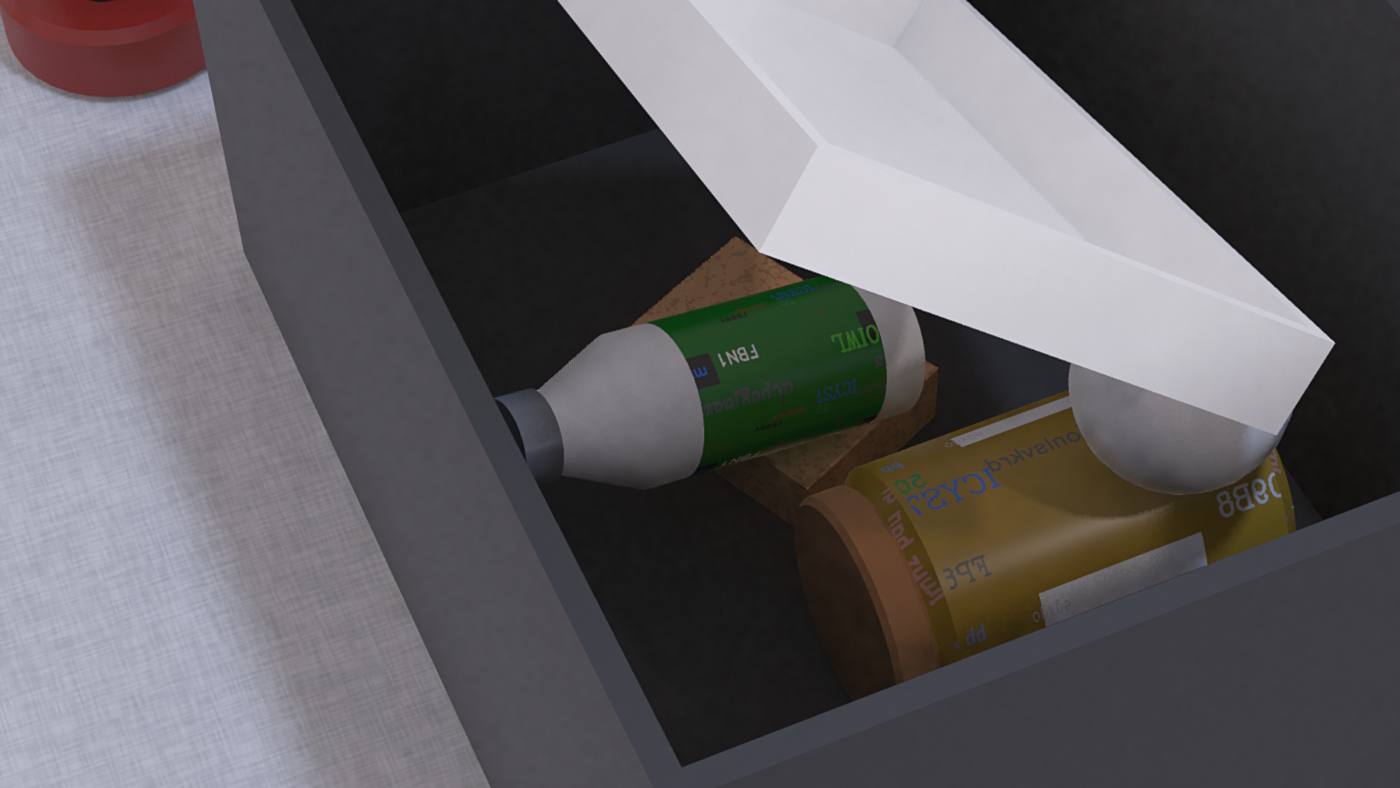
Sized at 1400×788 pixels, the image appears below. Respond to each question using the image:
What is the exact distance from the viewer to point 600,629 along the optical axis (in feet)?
2.38

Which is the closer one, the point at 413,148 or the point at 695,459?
the point at 695,459

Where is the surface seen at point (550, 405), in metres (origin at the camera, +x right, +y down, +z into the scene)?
(-0.046, 0.004, 0.927)

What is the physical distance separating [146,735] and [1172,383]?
1.199 feet

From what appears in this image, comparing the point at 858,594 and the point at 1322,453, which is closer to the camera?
the point at 858,594

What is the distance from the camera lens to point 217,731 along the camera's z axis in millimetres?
968

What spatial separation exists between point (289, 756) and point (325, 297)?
14.9 centimetres

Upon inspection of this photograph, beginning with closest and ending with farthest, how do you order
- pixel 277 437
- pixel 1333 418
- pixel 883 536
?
1. pixel 883 536
2. pixel 1333 418
3. pixel 277 437

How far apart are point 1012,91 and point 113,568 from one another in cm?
33.8

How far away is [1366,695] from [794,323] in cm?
23.4

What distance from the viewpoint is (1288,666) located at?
30.46 inches

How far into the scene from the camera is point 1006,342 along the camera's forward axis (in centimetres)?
106.0

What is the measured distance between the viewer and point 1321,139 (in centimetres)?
92.0

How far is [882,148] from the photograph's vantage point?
2.870 ft

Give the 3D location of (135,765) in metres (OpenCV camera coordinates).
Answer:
(-0.180, 0.118, 0.961)

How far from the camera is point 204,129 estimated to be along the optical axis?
1.14 m

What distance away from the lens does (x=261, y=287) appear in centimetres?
108.2

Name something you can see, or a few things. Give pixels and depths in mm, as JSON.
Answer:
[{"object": "bottle", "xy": [721, 385], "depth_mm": 937}]
